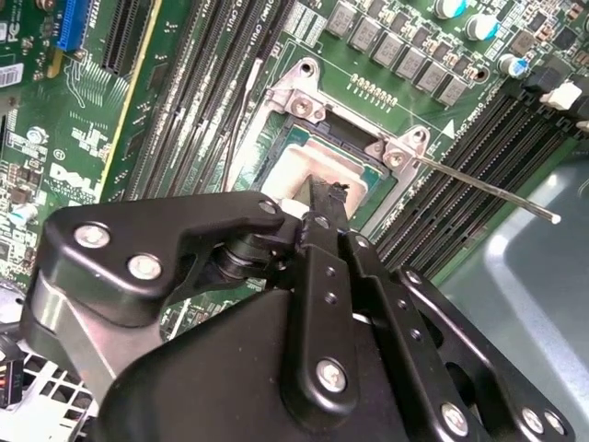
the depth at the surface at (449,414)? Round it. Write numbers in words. Seven centimetres.
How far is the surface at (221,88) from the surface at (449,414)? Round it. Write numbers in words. Fourteen centimetres.
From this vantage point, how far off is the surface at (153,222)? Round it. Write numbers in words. Eight centimetres.
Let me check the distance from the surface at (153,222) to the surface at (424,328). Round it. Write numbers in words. Seven centimetres.
